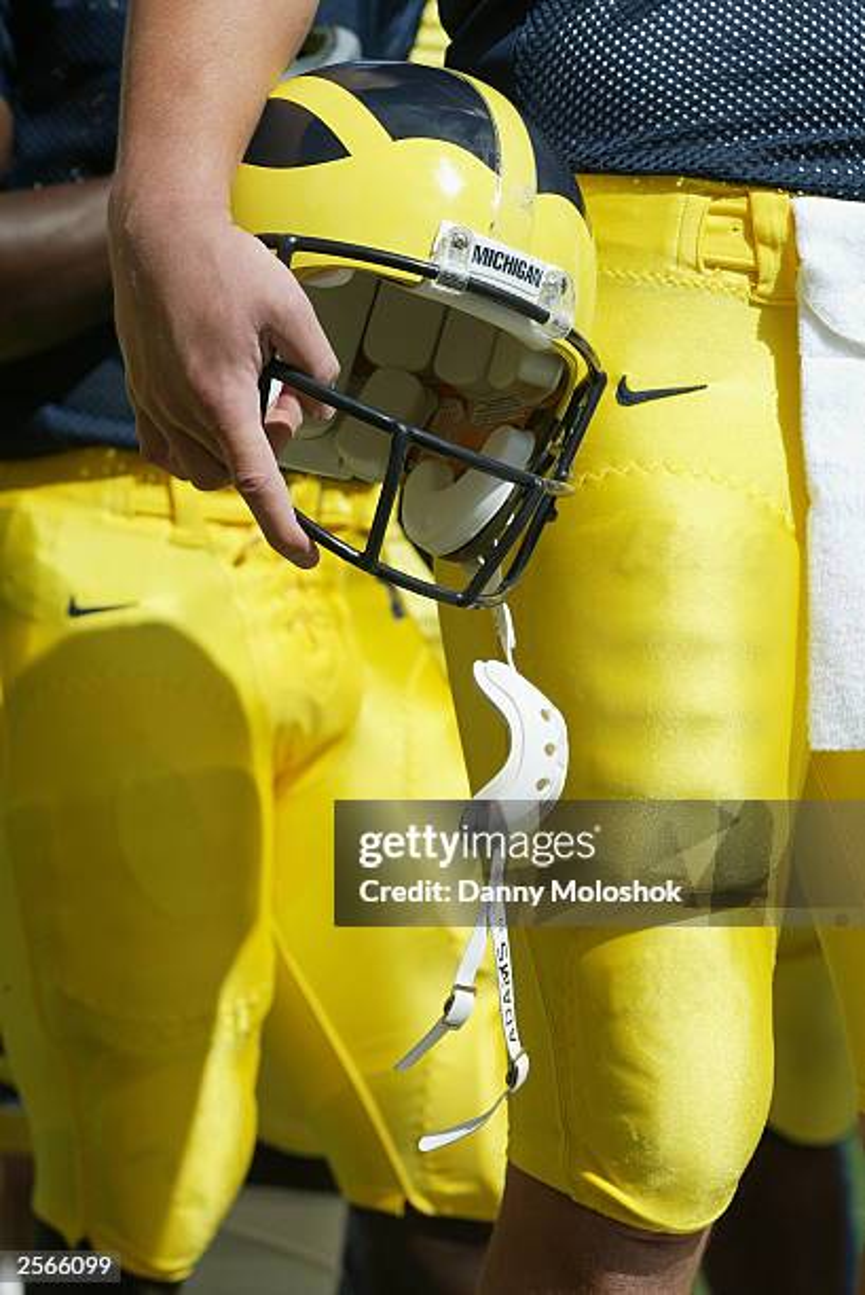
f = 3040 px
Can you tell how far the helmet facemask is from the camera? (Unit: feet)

5.7

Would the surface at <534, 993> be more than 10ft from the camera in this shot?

No.

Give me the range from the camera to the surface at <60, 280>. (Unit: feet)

6.8

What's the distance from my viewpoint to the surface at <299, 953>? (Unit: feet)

7.2

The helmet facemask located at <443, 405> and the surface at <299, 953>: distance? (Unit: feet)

2.0

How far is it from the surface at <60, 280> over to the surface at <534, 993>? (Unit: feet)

2.3

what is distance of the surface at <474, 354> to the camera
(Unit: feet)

5.5

